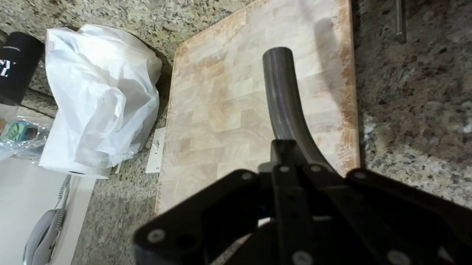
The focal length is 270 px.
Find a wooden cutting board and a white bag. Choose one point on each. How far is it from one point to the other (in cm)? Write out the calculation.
Wooden cutting board: pixel (218, 133), depth: about 43.1 cm
White bag: pixel (104, 66), depth: about 55.9 cm
Gap across the image: about 28.2 cm
Depth gap = 55.9 - 43.1 = 12.8 cm
Total distance = sqrt(gap across the image^2 + depth gap^2) = sqrt(28.2^2 + 12.8^2) = 31.0 cm
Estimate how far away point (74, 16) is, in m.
0.552
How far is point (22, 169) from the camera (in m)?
1.756
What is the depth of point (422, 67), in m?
0.306
